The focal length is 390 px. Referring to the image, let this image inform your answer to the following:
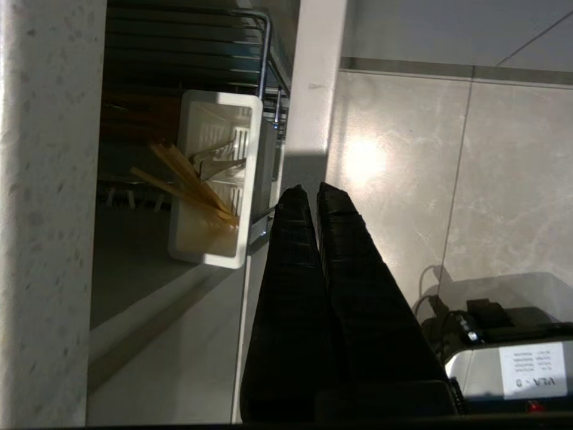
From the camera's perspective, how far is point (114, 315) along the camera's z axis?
0.251 metres

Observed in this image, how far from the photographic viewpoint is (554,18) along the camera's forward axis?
498 millimetres

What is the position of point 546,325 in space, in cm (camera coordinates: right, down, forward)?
(47.5, 20.3, 70.9)

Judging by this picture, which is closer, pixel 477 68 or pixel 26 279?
pixel 26 279

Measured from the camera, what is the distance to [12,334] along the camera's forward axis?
115 mm

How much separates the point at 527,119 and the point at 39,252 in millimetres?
937

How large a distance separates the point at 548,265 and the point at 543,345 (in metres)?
0.261

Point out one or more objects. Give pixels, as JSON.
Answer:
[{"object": "pull-out dish rack", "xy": [262, 54]}, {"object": "white cutlery box", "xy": [221, 179]}]

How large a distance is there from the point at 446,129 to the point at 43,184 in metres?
0.866

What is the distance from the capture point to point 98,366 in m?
0.223

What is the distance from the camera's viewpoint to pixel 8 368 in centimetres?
11.5

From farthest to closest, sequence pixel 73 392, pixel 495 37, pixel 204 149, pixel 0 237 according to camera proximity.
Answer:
pixel 495 37 → pixel 204 149 → pixel 73 392 → pixel 0 237

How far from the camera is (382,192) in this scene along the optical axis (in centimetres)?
89.3

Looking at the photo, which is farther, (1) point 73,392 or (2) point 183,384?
(2) point 183,384

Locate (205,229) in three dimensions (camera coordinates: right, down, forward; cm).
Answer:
(-8.5, 1.5, 40.2)

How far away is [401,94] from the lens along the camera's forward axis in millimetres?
861

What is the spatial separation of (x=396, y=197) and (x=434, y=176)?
0.094m

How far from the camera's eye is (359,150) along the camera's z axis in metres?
0.889
